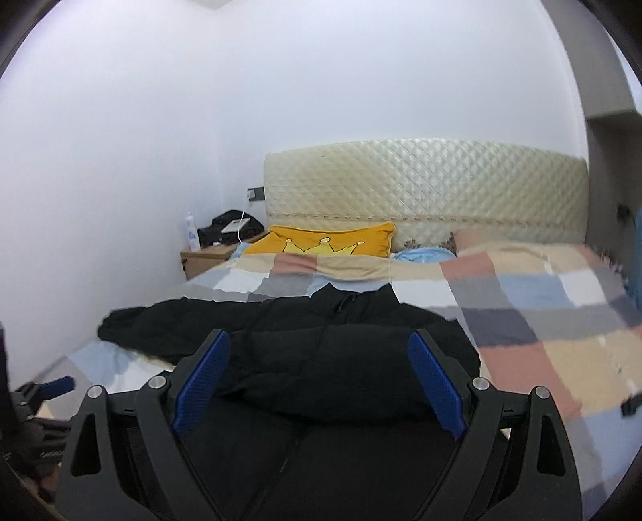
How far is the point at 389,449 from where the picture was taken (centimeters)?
About 22.9 cm.

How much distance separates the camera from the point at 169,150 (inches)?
About 45.3 in.

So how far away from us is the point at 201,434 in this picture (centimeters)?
About 25.3 cm.

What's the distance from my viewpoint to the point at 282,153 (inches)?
About 47.9 in.

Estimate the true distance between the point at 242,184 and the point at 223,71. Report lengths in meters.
About 0.880 m.

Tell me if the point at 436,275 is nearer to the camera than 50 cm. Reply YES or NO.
NO.

